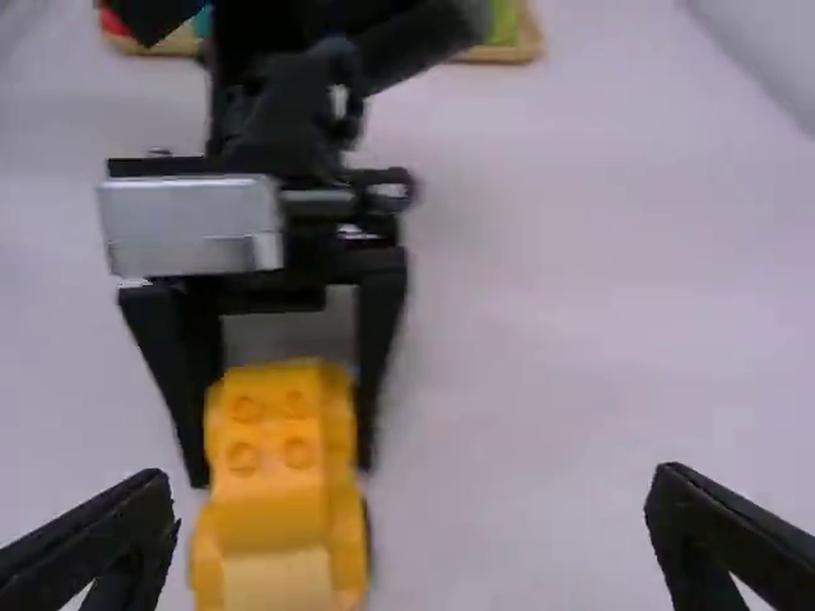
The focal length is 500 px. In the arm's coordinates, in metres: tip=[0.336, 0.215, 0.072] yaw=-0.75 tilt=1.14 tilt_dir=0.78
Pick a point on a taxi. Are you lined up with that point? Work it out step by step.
Taxi: pixel (270, 489)
Spot straight below the gripper: (388, 600)
Gap right in the image ≈ -0.038 m
Gap up in the image ≈ 0.020 m
Image right, in the arm's axes = (cos(yaw), sin(yaw)) = (cos(-0.75), sin(-0.75)) = (0.732, -0.682)
Image up, in the arm's axes = (-sin(yaw), cos(yaw)) = (0.682, 0.732)
Move = gap right · image right + gap up · image up = -0.038 · (0.732, -0.682) + 0.020 · (0.682, 0.732) = (-0.014, 0.041) m
Target = tip + move = (0.336, 0.215) + (-0.014, 0.041) = (0.322, 0.256) m
Length of the move = √((-0.014)² + 0.041²) = 0.043 m
Lined up (within 0.02 m)? 0.043 ≥ 0.02, so no
